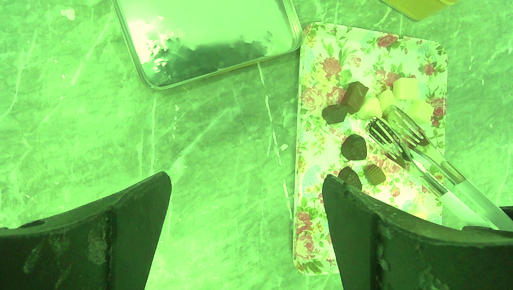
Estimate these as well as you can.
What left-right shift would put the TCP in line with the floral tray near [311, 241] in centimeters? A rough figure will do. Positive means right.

+7

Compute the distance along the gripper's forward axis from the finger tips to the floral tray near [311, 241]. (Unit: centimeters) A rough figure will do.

3

